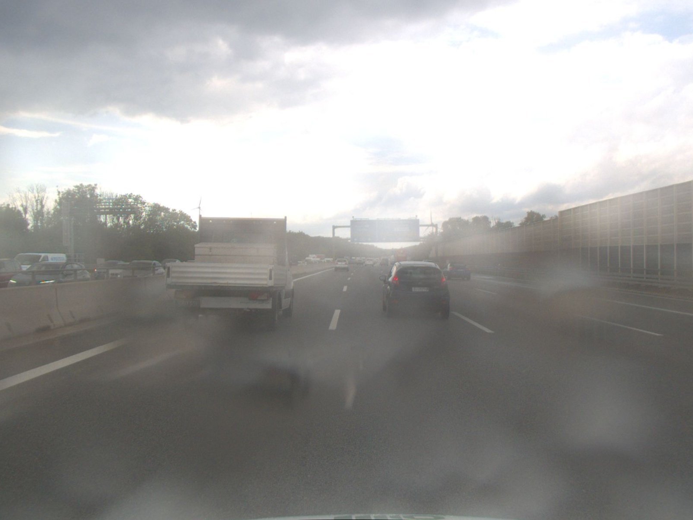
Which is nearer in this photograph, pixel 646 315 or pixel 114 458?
pixel 114 458

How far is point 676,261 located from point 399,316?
1034 inches

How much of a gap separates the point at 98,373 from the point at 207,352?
2458 mm

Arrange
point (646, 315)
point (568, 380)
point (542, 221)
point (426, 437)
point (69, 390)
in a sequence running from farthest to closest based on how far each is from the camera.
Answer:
point (542, 221) → point (646, 315) → point (568, 380) → point (69, 390) → point (426, 437)

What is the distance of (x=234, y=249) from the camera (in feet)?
45.3

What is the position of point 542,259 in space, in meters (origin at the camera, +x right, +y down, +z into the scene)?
(21.03, -0.01, 75.00)

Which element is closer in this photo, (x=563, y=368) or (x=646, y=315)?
(x=563, y=368)

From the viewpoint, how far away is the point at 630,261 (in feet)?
144

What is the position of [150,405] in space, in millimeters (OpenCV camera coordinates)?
(-2042, 1440, 7294)

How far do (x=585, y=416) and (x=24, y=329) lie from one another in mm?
9675

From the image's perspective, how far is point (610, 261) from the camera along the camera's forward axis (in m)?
47.3

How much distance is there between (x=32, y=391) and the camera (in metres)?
8.20

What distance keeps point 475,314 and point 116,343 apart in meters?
11.0

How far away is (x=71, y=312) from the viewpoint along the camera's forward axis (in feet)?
47.9

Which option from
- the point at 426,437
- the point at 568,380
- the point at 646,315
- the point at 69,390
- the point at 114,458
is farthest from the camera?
the point at 646,315

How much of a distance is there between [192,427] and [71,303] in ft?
30.9

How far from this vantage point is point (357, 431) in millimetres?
6225

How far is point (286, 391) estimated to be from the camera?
8.11m

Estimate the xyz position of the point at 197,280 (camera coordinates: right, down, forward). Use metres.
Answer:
(-2.50, 0.33, 11.75)

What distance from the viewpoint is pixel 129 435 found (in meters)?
6.00

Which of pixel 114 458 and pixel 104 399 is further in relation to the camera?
pixel 104 399

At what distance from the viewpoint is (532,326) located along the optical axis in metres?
17.0

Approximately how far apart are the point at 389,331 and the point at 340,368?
518cm
